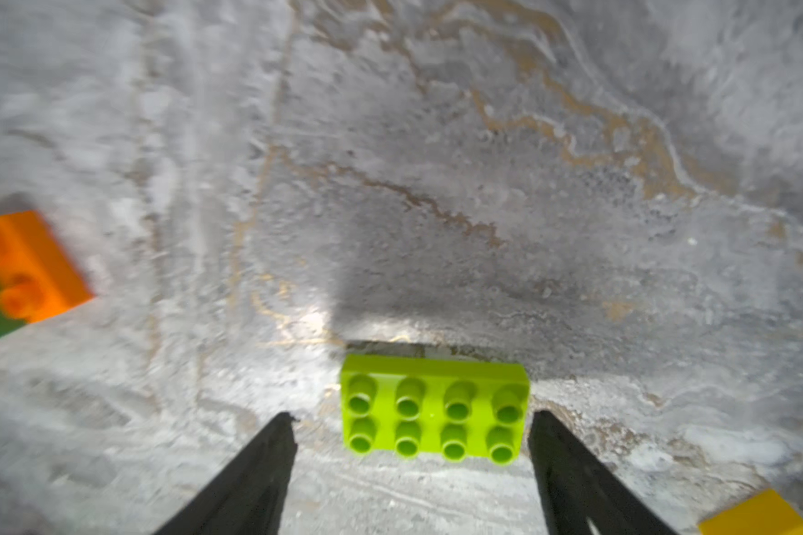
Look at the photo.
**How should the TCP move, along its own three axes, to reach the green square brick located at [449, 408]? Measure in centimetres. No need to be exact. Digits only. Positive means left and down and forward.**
(-1, 0, 1)

